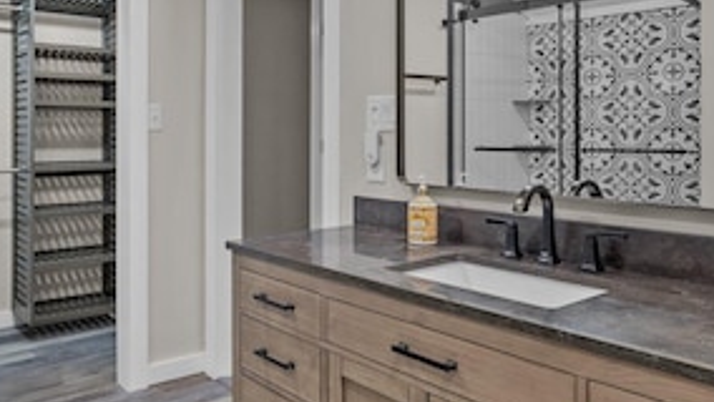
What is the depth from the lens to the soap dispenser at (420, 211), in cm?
219.5
